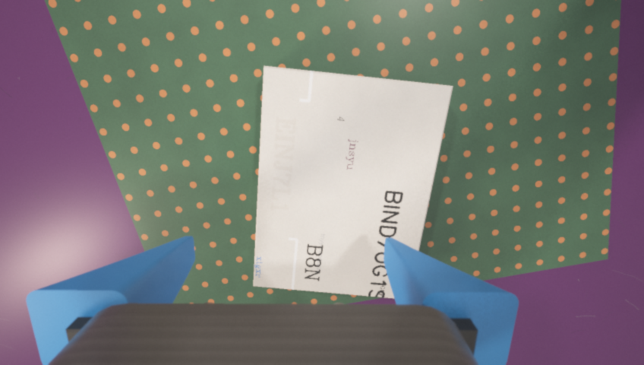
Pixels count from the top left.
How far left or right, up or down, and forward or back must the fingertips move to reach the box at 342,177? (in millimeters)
24 right, 25 up and 26 forward
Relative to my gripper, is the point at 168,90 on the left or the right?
left
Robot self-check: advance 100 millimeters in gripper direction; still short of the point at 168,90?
No
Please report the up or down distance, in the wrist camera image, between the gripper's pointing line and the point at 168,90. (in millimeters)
65 up
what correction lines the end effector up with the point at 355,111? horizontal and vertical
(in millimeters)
29 right and 56 up
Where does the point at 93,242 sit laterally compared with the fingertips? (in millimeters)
123 left
